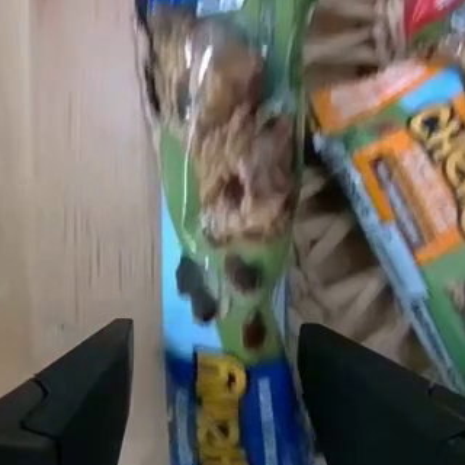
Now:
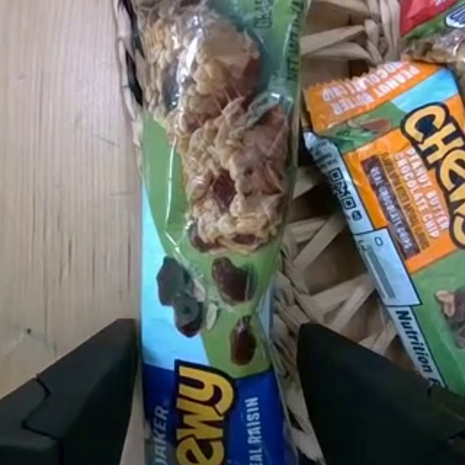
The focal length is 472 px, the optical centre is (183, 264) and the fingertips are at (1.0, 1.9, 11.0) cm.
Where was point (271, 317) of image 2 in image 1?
[285, 309]
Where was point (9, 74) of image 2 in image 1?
[40, 94]
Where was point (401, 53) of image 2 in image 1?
[408, 53]
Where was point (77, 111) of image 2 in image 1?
[102, 124]
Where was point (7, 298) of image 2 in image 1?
[44, 297]
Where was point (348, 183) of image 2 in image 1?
[356, 182]
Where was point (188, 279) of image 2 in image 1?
[203, 274]
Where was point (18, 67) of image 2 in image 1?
[49, 88]
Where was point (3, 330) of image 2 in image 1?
[40, 326]
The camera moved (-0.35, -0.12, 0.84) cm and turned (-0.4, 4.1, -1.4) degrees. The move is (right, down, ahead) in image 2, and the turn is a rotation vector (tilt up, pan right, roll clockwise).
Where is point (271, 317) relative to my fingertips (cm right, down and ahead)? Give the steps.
In image 1: (285, 309)
Lens distortion: small
Corrected for the turn = (285, 309) rotated by (0.4, -4.1, 1.4) degrees = (249, 307)
Parallax in x = 249 - 271 = -22 px
Pixels from centre = 249 - 183 = 66 px
Depth = (focal length * move right - pixels from centre * move ahead) / parallax = (472 * (-0.35) - 66 * 0.84) / (-22) = (-165.2 - 55.44) / (-22) = -220.64 / (-22) = 10.0 cm
Right of the camera = (x - centre x) * depth / focal length = (271 - 183) * 10.0 / 472 = 1.9 cm
Down from the camera = (y - centre y) * depth / focal length = (317 - 264) * 10.0 / 472 = 1.1 cm
From the fingertips = (right, down, depth) - fingertips = (1.9, 1.1, 10.0) - (1.0, 1.9, 11.0) = (0.9, -0.8, -1.0) cm
Would the fingertips close on that exact spot? maybe
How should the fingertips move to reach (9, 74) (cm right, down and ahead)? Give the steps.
In image 1: (40, 94)
Lens distortion: small
Corrected for the turn = (40, 94) rotated by (0.4, -4.1, 1.4) degrees = (6, 82)
Parallax in y = 82 - 74 = 8 px, too small to triangulate
Depth by eye: about 10.1 cm
Right of the camera = (x - centre x) * depth / focal length = (9 - 183) * 10.1 / 472 = -3.7 cm
Down from the camera = (y - centre y) * depth / focal length = (74 - 264) * 10.1 / 472 = -4.1 cm
From the fingertips = (right, down, depth) - fingertips = (-3.7, -4.1, 10.1) - (1.0, 1.9, 11.0) = (-4.7, -6.0, -0.9) cm
Would the fingertips close on that exact spot? no
